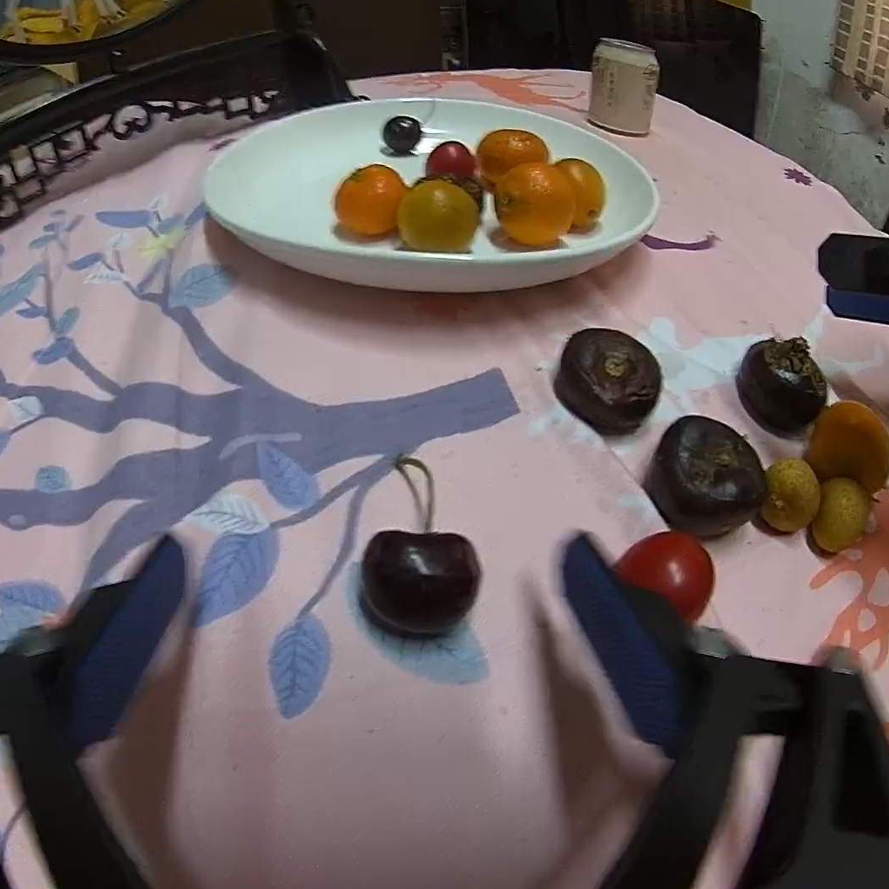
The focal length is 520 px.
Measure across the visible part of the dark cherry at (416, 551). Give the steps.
Physical size ≈ 2.8 cm
Edge pixels: (374, 536), (480, 574)
Apparent size = √((480 - 374)² + (574 - 536)²) = 113 px
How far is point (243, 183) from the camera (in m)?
0.282
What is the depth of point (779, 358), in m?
0.158
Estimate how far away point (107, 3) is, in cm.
27.5
